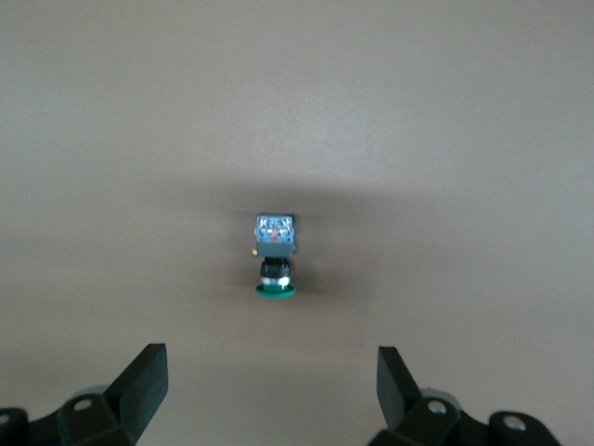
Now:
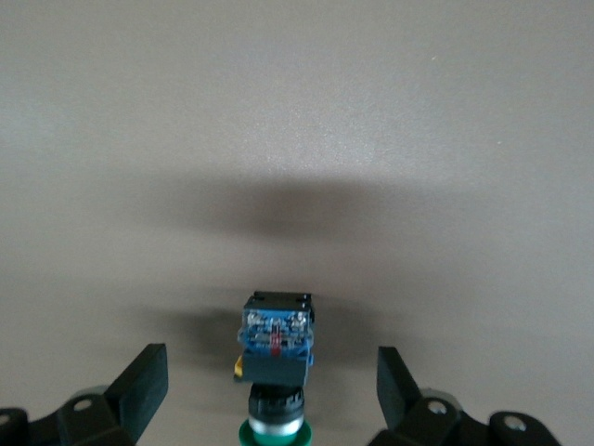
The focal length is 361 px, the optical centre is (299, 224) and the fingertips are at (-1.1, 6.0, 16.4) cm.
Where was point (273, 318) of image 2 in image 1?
[273, 221]
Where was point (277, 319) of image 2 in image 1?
[275, 221]
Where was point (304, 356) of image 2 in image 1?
[289, 240]
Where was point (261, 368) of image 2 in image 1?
[267, 248]
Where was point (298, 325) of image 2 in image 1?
[286, 224]
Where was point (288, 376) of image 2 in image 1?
[281, 252]
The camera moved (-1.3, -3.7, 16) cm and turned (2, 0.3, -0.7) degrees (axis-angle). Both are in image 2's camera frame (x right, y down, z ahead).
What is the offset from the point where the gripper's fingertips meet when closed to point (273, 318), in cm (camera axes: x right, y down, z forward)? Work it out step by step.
Match in image 1: (273, 221)
Lens distortion: small
Without the rotation = (273, 221) rotated by (-2, -0.3, 0.7) degrees = (271, 233)
Shift in y = 233 - 318 = -85 px
Pixels from centre = 233 - 224 = 9 px
Depth = (focal length × move down - pixels from centre × move ahead) / shift = (361 × (-3.7) - 9 × 16) / (-85) = (-1335.7 - 144) / (-85) = -1479.7 / (-85) = 17.4 cm
Right of the camera = (x - centre x) × depth / focal length = (273 - 299) × 17.4 / 361 = -1.3 cm
Down from the camera = (y - centre y) × depth / focal length = (318 - 224) × 17.4 / 361 = 4.5 cm
From the fingertips = (right, down, depth) - fingertips = (-1.3, 4.5, 17.4) - (-1.1, 6.0, 16.4) = (-0.2, -1.5, 1.0) cm
Would the fingertips close on that exact spot? maybe
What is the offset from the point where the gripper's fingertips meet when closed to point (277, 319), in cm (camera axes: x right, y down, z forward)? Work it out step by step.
Match in image 1: (275, 221)
Lens distortion: small
Without the rotation = (275, 221) rotated by (-2, -0.3, 0.7) degrees = (273, 233)
Shift in y = 233 - 319 = -86 px
Pixels from centre = 233 - 224 = 9 px
Depth = (focal length × move down - pixels from centre × move ahead) / shift = (361 × (-3.7) - 9 × 16) / (-86) = (-1335.7 - 144) / (-86) = -1479.7 / (-86) = 17.2 cm
Right of the camera = (x - centre x) × depth / focal length = (277 - 299) × 17.2 / 361 = -1.0 cm
Down from the camera = (y - centre y) × depth / focal length = (319 - 224) × 17.2 / 361 = 4.5 cm
From the fingertips = (right, down, depth) - fingertips = (-1.0, 4.5, 17.2) - (-1.1, 6.0, 16.4) = (0.1, -1.5, 0.8) cm
Would the fingertips close on that exact spot? maybe
